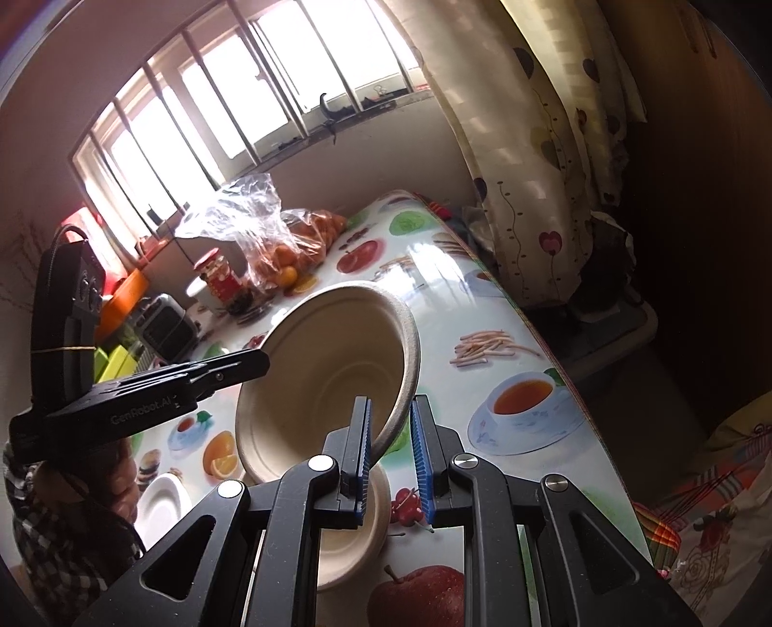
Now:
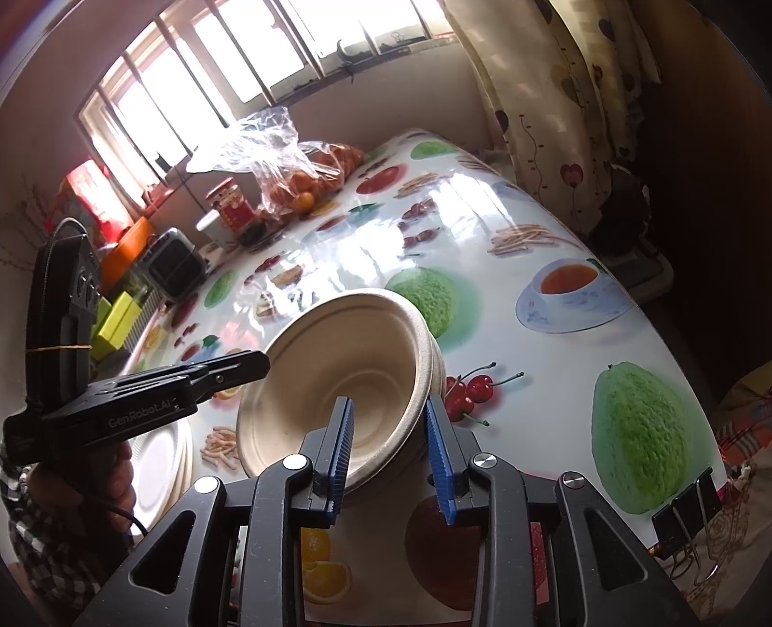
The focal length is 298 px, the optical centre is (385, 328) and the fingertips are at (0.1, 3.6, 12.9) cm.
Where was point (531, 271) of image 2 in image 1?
[488, 388]
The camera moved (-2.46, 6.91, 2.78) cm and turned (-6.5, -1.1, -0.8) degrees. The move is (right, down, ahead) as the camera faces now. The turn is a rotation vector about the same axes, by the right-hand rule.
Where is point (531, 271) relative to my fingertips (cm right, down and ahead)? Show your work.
Same point in image 1: (488, 388)
Lens distortion: too large to triangulate
Depth by eye ≈ 21.0 cm
Right of the camera ≈ 11.5 cm
Down from the camera ≈ -4.5 cm
Offset = (right, down, depth) - fingertips = (11.5, -4.5, 21.0) - (0.1, 3.6, 12.9) = (11.4, -8.1, 8.1) cm
Between the fingers? no
